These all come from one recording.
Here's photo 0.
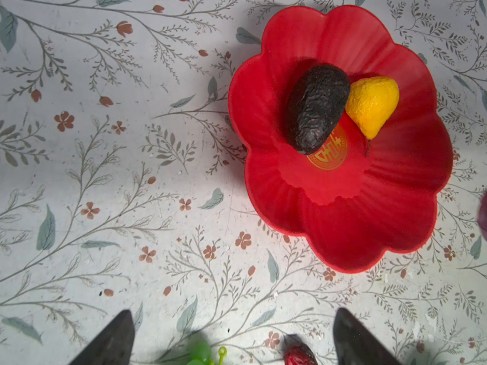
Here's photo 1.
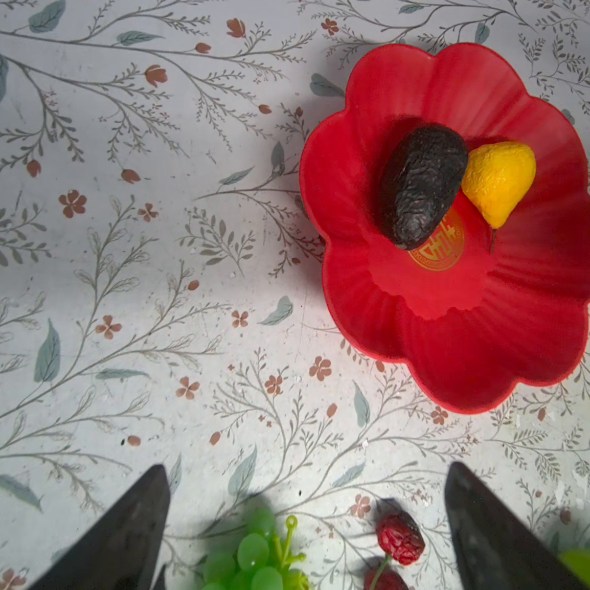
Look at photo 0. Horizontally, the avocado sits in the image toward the right.
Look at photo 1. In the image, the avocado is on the right.
